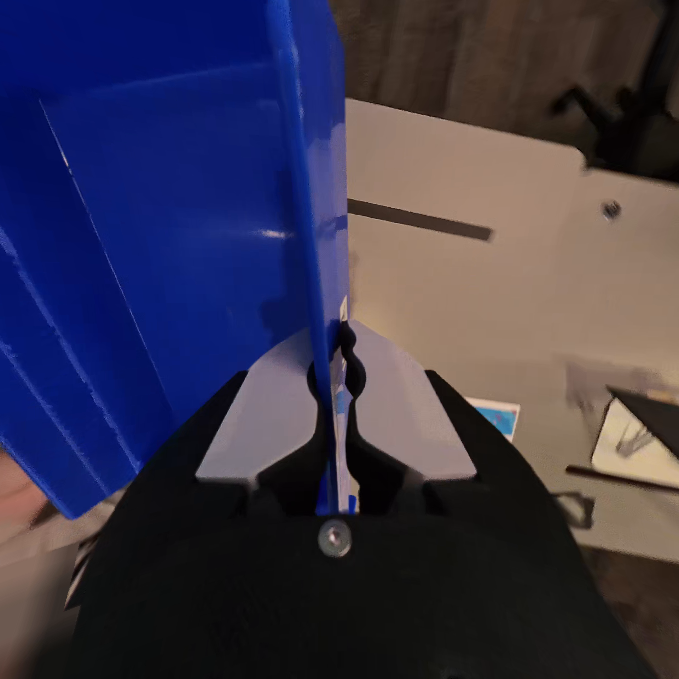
viewer distance to the blue bin seen at [176, 220]: 0.184 metres
additional distance the surface at [465, 227] beyond the surface at [172, 441]: 0.439 metres
the table seen at [477, 312] observed depth: 0.533 metres
depth at the surface at [532, 520]: 0.056 metres
d(the blue bin seen at [176, 220], the surface at [532, 520]): 0.222 metres
Euclidean distance the surface at [443, 109] to the table seen at [477, 312]: 1.064 metres
